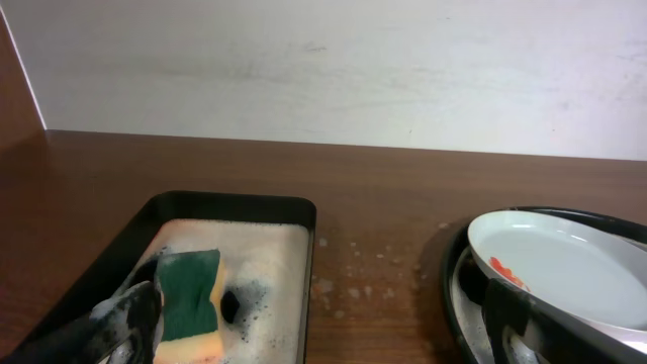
Input: Tell me the depth offset from the spot at pixel (388, 283) to the spot at pixel (537, 121).
Output: Approx. 27.1 centimetres.
Input: Which is closest to the camera between the spot at pixel (97, 89) and the spot at pixel (225, 255)?
Output: The spot at pixel (225, 255).
Input: Less than 20 centimetres between the lens and the spot at pixel (111, 161)?
Output: No.
Input: What distance separates the spot at pixel (537, 121) from the spot at pixel (614, 90)?
Output: Approx. 12.9 centimetres.
Input: What distance is there between the spot at pixel (388, 283) and the spot at pixel (97, 89)?
Output: Approx. 60.6 centimetres.
Input: quick q: the spot at pixel (614, 90) under 40 centimetres from the cam?
Output: No.
Input: What is the distance between the spot at pixel (111, 161) and the spot at pixel (238, 154), measured point to point?
Output: Approx. 20.0 centimetres.
